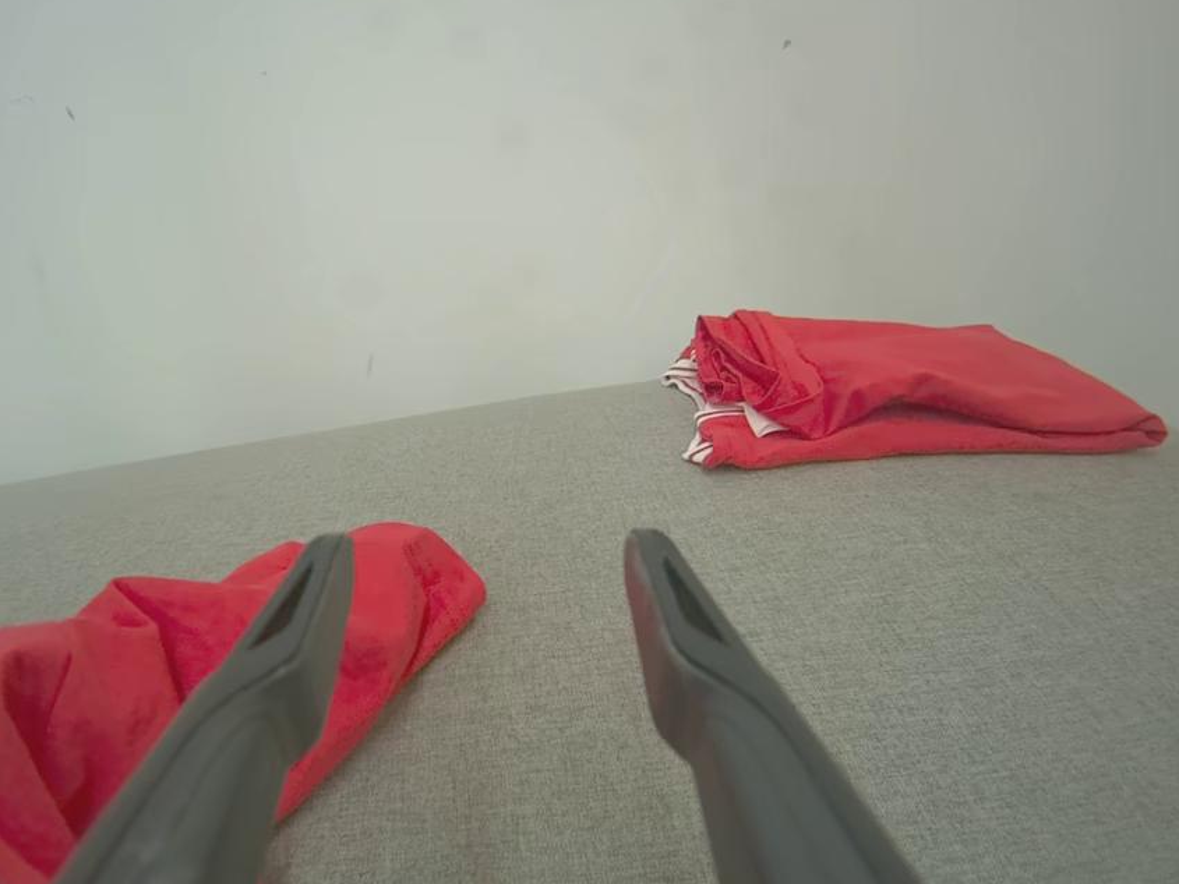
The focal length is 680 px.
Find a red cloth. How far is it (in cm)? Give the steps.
Location: (881, 389)
Opposite edges: (704, 391), (1087, 373)
Apparent size = √((1087 - 704)² + (391 - 373)²) = 383 px
Real size ≈ 19.8 cm
Depth = focal length · real size / apparent size = 680 · 19.8 / 383 = 35.2 cm
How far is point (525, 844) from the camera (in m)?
0.194
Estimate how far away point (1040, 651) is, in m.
0.222
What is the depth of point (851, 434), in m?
0.329
